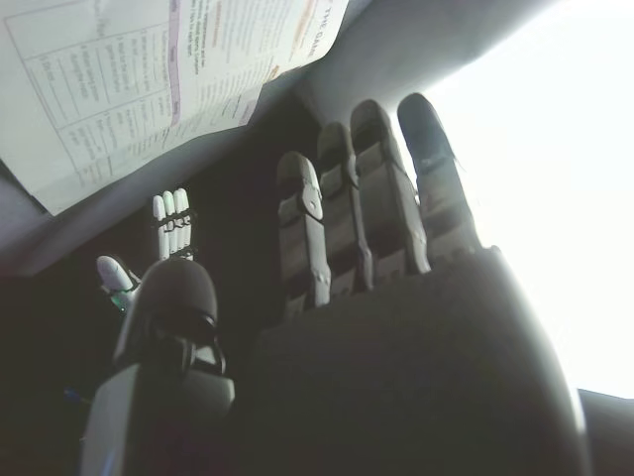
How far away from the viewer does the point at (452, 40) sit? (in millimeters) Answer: about 408 millimeters
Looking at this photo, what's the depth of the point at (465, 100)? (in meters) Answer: about 0.440 meters
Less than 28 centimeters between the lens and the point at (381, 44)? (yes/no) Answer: no
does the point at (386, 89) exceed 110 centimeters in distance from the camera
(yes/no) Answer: no
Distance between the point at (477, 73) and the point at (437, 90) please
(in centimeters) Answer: about 5.7 centimeters
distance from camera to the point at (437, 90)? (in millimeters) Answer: about 455 millimeters
